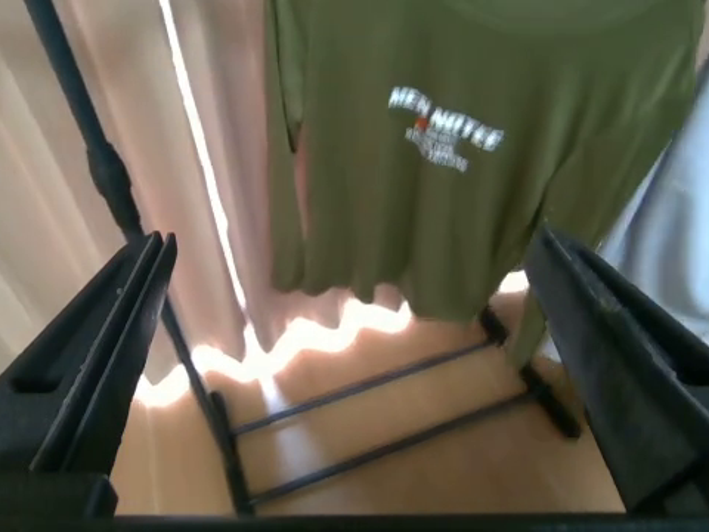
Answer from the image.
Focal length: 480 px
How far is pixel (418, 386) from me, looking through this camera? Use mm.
Maybe 1179 millimetres.
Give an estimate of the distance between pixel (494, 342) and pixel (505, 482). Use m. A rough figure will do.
0.34 metres or so.
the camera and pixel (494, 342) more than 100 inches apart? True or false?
false
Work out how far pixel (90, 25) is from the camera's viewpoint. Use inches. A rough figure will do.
22 inches, roughly.
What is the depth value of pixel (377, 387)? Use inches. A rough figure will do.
It's roughly 46 inches from the lens.
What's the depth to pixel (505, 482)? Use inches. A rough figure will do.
41 inches from the camera.
